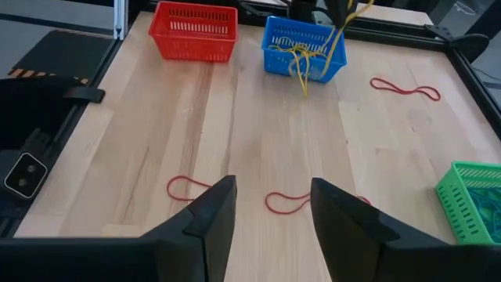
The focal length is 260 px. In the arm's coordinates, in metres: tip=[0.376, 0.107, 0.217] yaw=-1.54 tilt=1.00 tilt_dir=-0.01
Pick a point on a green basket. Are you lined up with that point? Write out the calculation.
Green basket: at (470, 175)
Going straight down, the gripper lands at: (249, 276)
Error right in the picture ≈ 0.315 m
Error up in the picture ≈ 0.128 m
Picture right, in the arm's axes = (cos(yaw), sin(yaw)) = (cos(-1.54), sin(-1.54)) = (0.031, -1.000)
Picture up, in the arm's axes = (-sin(yaw), cos(yaw)) = (1.000, 0.031)
Move = error right × picture right + error up × picture up = 0.315 × (0.031, -1.000) + 0.128 × (1.000, 0.031) = (0.138, -0.311) m
Target = tip + move = (0.376, 0.107) + (0.138, -0.311) = (0.514, -0.204) m
Distance to move = √(0.138² + (-0.311)²) = 0.340 m
Lined up (within 0.02 m)? 0.340 ≥ 0.02, so no
